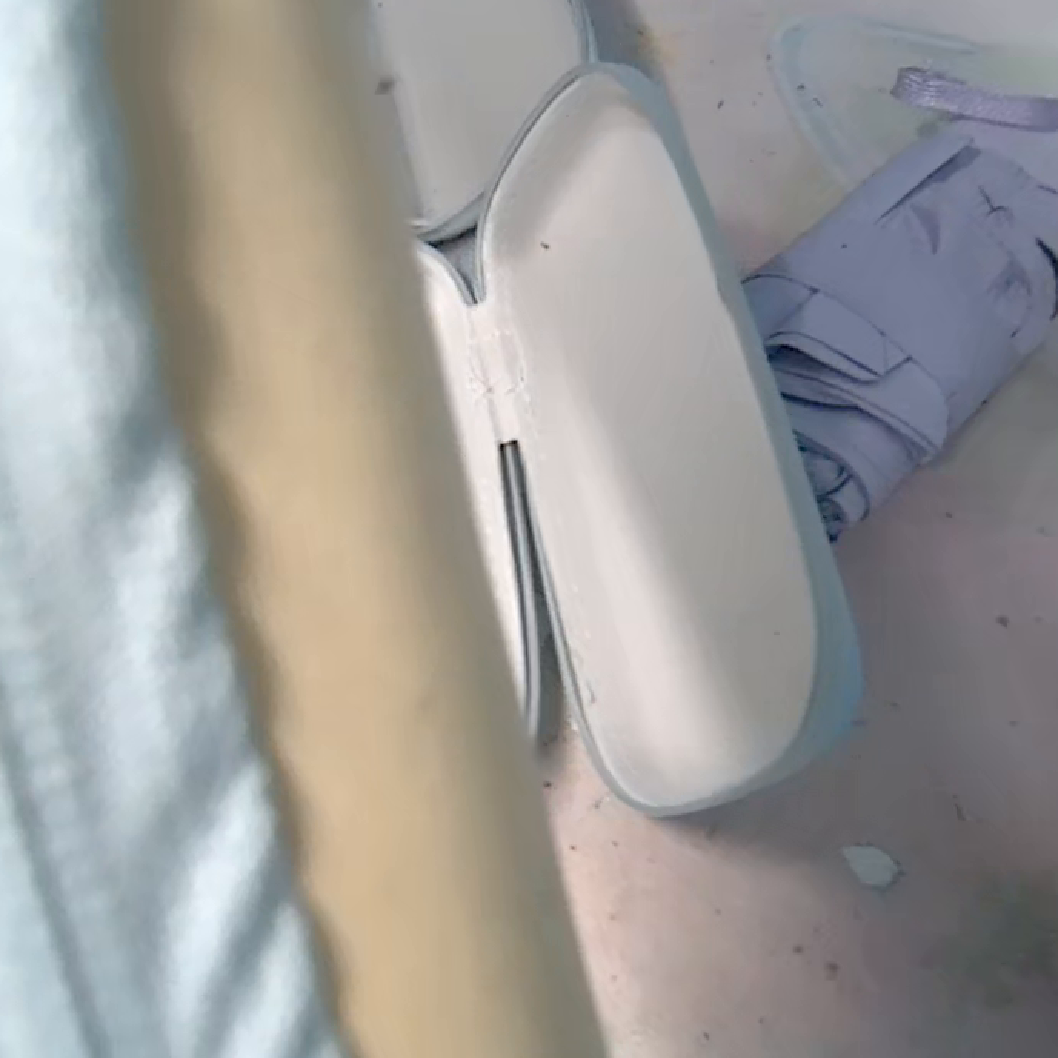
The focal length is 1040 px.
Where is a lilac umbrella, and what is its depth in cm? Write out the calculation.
Location: (926, 279)
Edges: (821, 221), (1016, 369)
Apparent size = √((1016 − 821)² + (369 − 221)²) = 245 px
Actual size ≈ 6.3 cm
Depth = focal length × actual size ÷ apparent size = 1040 × 6.3 ÷ 245 = 26.7 cm
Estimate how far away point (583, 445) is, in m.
0.276
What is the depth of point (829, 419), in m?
0.261
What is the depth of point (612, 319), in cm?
26.4
